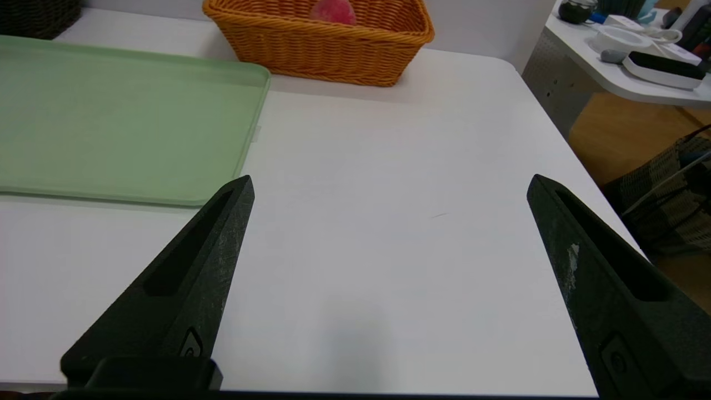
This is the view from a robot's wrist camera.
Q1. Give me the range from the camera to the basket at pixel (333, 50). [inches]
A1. 18.5 inches

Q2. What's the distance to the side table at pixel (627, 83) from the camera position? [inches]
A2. 25.5 inches

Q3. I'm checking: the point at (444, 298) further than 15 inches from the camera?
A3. No

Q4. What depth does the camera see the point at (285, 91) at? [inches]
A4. 19.0 inches

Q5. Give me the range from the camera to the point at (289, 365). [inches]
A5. 9.4 inches

